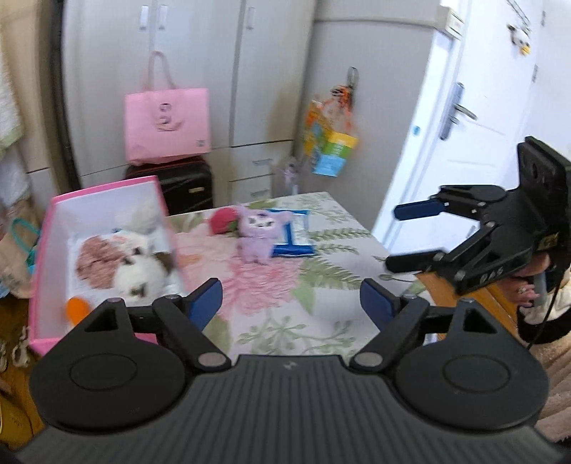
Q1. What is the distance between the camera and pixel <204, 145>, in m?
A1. 0.916 m

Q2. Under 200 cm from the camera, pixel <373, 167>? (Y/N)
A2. Y

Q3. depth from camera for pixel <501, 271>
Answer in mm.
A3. 142 mm

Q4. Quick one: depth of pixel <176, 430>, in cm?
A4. 3.4 cm

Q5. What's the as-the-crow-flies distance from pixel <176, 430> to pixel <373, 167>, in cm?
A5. 94.2 cm

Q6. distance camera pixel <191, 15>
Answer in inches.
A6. 28.0 in

